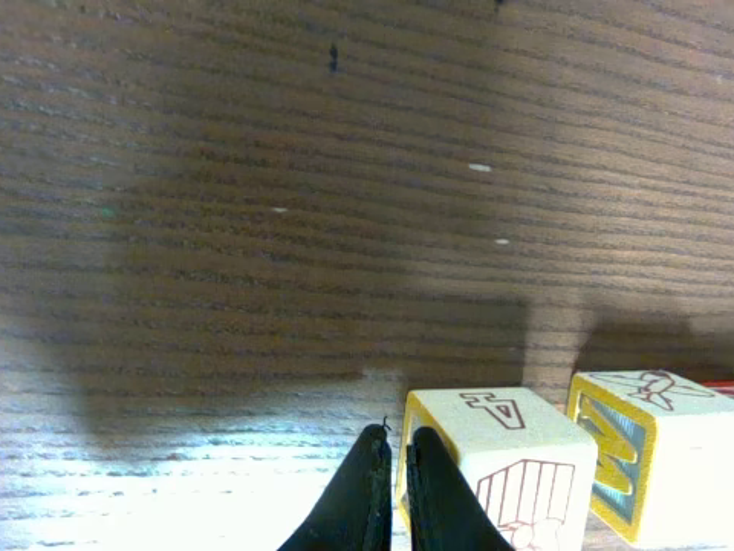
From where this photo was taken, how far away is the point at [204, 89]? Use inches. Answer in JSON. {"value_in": 4}
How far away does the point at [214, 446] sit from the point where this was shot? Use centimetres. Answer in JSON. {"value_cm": 11}
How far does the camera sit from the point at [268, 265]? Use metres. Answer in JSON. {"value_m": 0.10}
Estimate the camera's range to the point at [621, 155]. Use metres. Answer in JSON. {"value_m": 0.12}
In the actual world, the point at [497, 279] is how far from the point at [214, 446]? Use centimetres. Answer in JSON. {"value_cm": 7}
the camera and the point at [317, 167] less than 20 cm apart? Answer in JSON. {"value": true}
